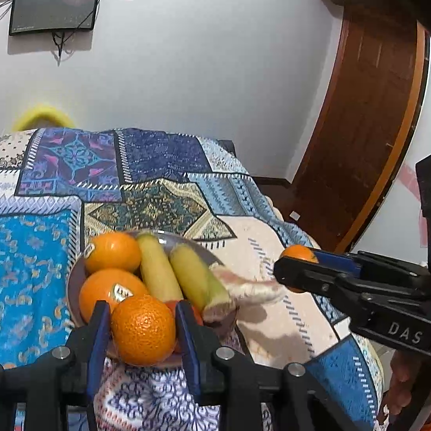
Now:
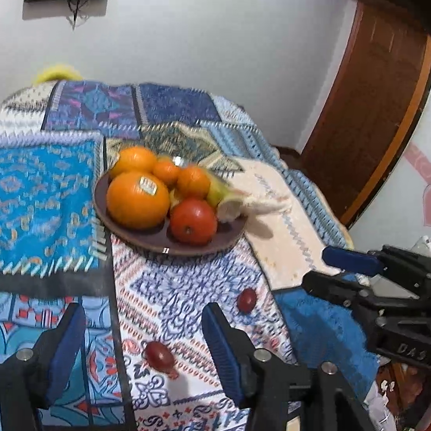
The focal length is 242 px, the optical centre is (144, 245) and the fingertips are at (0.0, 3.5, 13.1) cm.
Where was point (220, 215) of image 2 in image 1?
[206, 317]
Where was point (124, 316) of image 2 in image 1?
out of view
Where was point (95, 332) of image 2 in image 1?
out of view
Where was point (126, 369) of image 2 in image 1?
out of view
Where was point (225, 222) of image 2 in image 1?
[213, 321]
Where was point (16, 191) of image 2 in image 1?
out of view
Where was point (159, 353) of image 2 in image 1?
out of view
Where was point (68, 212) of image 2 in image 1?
[40, 314]
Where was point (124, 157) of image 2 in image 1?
[100, 247]
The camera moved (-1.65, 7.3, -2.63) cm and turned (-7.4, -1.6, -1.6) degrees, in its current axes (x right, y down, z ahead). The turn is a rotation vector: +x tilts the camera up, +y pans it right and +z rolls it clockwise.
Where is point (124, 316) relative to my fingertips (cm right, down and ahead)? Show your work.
Same point in image 1: out of view, so can't triangulate
Estimated depth: about 20.4 cm
Right of the camera: about -1.8 cm
Down from the camera: about 6.1 cm
Offset = (right, down, depth) - fingertips = (-1.8, 6.1, 20.4) - (0.0, 3.5, 13.1) = (-1.8, 2.6, 7.3) cm
Between the fingers? no
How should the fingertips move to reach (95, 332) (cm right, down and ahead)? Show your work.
Same point in image 1: out of view, so can't triangulate
Estimated depth: about 19.1 cm
Right of the camera: about -4.2 cm
Down from the camera: about 7.3 cm
Offset = (right, down, depth) - fingertips = (-4.2, 7.3, 19.1) - (0.0, 3.5, 13.1) = (-4.2, 3.8, 6.0) cm
Between the fingers? no
